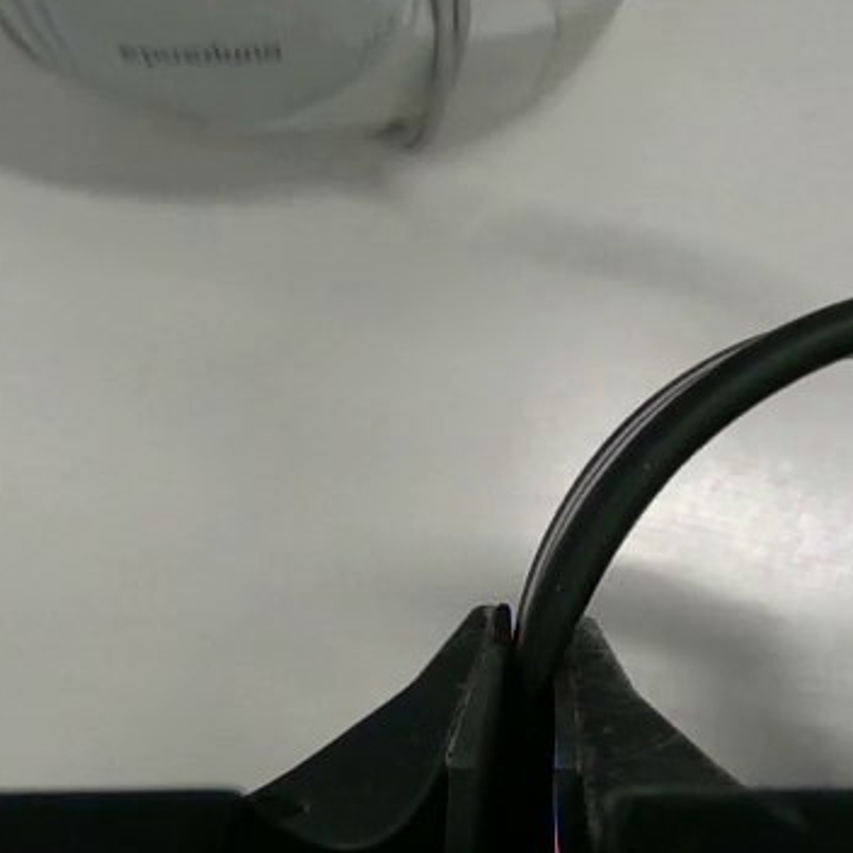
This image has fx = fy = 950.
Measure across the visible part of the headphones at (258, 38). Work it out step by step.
True size ~ 14.9 cm
Opposite edges: (10, 38), (594, 38)
Size in pixels = 594 - 10 = 584 px
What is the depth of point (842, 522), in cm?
27.7
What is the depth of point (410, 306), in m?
0.270
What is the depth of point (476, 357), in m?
0.270
